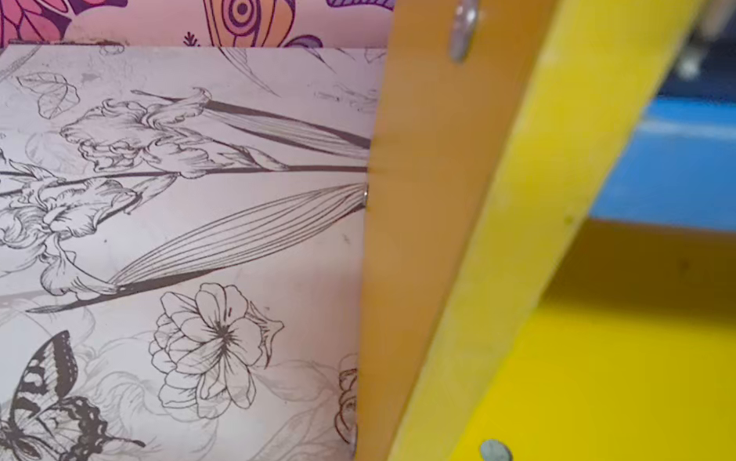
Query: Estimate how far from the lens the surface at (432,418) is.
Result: Estimated at 10.8 cm.
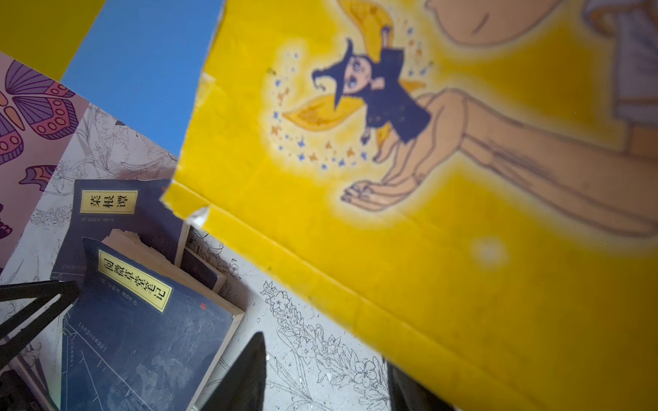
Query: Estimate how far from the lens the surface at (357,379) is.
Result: Estimated at 24.3 cm.
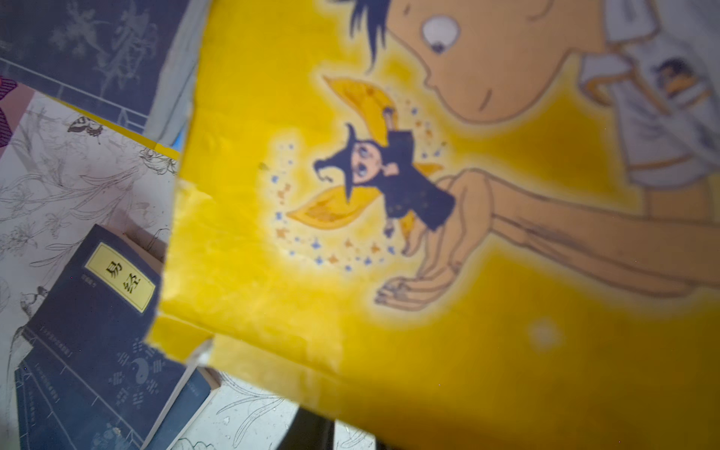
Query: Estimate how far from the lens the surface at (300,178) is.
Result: Estimated at 7.5 cm.
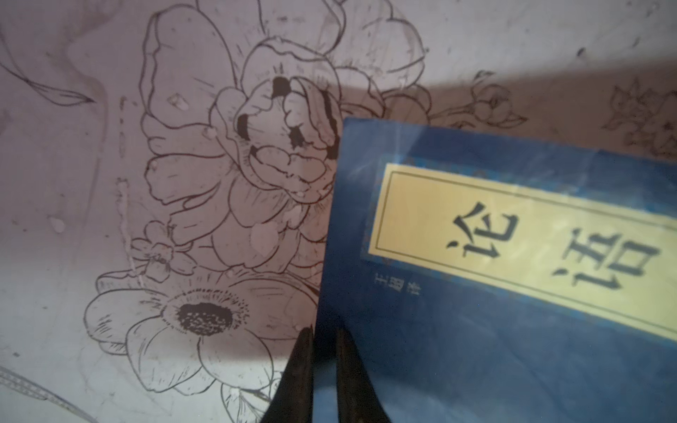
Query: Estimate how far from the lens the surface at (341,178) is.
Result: Estimated at 8.4 cm.
